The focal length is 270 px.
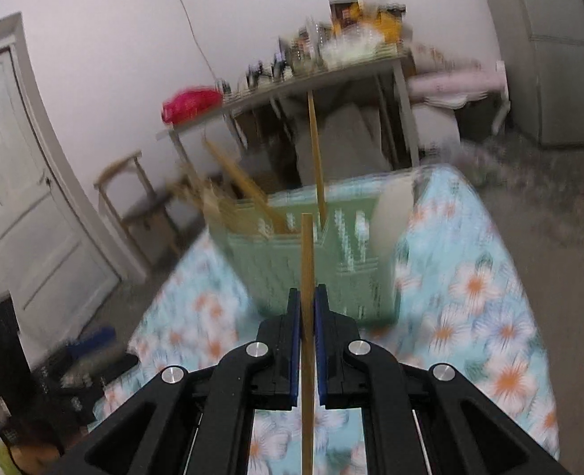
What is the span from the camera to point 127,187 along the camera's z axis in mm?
1524

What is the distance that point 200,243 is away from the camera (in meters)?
0.590

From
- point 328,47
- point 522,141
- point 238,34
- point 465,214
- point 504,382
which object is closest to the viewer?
point 504,382

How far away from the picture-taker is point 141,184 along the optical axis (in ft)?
5.303

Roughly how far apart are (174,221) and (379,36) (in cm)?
173.7

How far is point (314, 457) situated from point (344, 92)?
198.6 cm

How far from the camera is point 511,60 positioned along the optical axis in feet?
3.706

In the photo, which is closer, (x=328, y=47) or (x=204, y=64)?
(x=328, y=47)

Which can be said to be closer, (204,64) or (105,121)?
(105,121)

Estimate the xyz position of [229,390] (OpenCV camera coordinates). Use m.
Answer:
(-0.017, 0.040, 0.062)

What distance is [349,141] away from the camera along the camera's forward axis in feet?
4.810

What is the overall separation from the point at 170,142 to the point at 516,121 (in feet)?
8.604

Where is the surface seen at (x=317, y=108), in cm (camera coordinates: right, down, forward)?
(18.2, -95.2, 185.7)

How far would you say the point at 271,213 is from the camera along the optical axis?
0.269 m

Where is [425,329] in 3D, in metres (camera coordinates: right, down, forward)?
(0.139, 0.097, 0.252)

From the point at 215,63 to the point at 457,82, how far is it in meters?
2.071

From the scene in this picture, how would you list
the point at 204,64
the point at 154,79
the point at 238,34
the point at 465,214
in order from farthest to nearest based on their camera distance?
the point at 204,64
the point at 238,34
the point at 154,79
the point at 465,214

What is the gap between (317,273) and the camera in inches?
9.72

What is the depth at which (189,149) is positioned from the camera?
6.393 feet

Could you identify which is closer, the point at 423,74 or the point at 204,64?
the point at 423,74

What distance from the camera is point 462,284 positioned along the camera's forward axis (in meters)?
0.267

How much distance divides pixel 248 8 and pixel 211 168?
1.462m

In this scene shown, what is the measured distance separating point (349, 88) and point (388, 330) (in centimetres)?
183.4
